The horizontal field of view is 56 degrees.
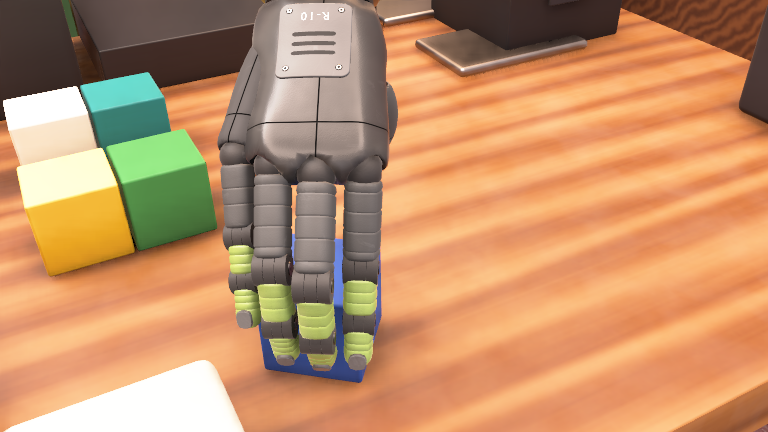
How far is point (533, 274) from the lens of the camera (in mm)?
486

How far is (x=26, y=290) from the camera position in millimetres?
478

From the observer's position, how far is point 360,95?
31.9cm

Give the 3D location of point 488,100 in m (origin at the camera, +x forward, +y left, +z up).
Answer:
(0.706, -0.102, 0.113)

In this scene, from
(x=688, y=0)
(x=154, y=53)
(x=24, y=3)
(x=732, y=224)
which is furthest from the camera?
(x=688, y=0)

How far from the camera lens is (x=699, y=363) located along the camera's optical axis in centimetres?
41.8

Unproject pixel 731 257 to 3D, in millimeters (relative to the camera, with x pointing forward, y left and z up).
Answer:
(498, -240, -29)

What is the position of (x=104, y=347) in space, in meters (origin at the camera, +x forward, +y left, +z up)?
(0.434, 0.168, -0.079)

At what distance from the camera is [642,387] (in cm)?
40.3

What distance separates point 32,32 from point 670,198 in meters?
0.57

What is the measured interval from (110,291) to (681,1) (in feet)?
6.99

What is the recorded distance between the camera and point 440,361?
0.42m

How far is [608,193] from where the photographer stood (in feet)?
1.86

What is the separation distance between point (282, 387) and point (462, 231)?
18.7cm

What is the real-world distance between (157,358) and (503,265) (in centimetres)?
23.2

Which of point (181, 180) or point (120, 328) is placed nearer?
point (120, 328)

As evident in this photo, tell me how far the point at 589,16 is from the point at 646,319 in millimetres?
472

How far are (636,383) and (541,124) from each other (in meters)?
0.31

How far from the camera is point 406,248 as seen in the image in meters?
0.51

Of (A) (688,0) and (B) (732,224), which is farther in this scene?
(A) (688,0)

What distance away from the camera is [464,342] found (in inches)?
17.08

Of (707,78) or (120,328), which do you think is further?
(707,78)

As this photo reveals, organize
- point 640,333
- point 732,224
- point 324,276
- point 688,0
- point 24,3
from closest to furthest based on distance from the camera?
point 324,276 < point 640,333 < point 732,224 < point 24,3 < point 688,0
